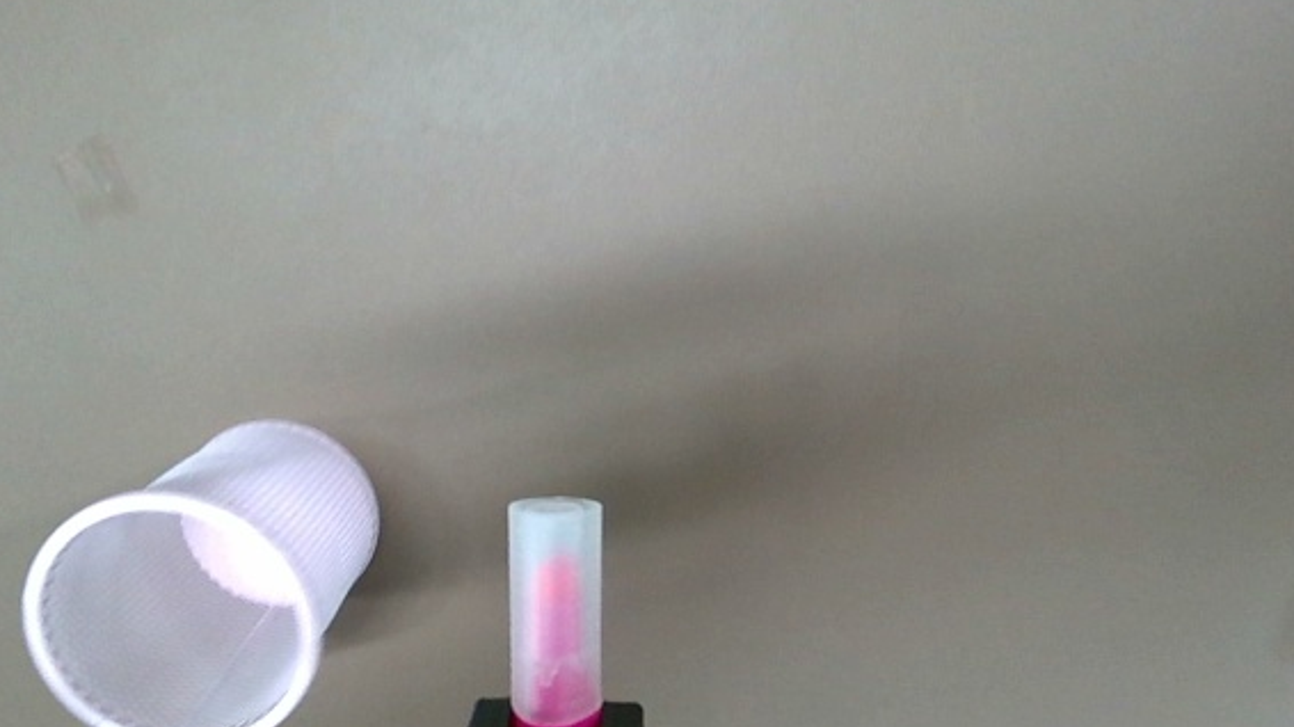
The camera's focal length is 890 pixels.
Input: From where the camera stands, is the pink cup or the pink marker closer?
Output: pink marker
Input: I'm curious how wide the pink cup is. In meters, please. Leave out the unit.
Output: 0.087
